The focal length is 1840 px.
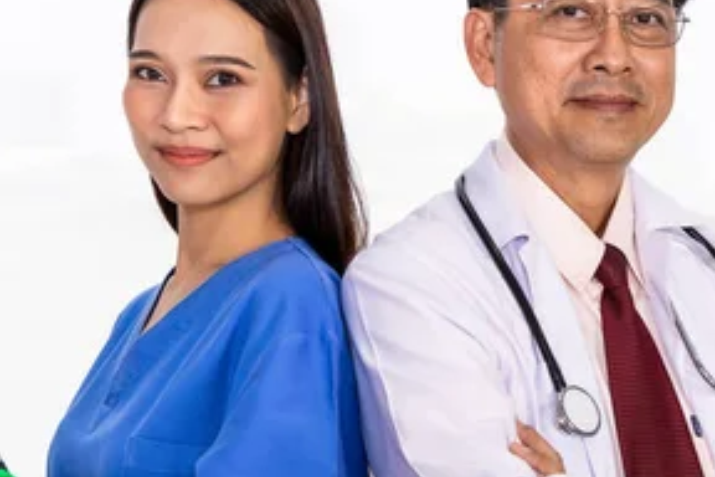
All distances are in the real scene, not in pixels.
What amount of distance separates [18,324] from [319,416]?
221 cm

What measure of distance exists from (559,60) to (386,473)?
0.47 meters

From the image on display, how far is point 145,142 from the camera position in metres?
1.81

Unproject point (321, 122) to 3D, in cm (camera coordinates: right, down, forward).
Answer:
(-4, -11, 181)

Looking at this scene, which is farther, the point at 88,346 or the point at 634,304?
the point at 88,346

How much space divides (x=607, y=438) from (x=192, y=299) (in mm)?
424

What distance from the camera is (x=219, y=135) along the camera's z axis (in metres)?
1.78

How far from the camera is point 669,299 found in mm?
1927

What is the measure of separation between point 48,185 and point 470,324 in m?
2.15

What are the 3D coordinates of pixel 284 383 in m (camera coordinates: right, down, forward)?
(-0.07, 0.13, 1.65)

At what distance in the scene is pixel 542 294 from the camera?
1821 mm

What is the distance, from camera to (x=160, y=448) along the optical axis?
1672 mm

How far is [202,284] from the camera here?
5.92ft

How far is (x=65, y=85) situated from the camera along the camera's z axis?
12.3 feet

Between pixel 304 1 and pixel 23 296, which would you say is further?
pixel 23 296

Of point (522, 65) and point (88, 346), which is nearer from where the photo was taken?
point (522, 65)

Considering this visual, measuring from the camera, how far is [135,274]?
376 centimetres

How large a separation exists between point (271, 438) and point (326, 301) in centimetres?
17

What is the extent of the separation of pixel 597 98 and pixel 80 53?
208cm

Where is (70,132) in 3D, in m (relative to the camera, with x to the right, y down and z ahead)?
(-0.58, -0.21, 3.75)

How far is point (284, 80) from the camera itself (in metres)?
1.80
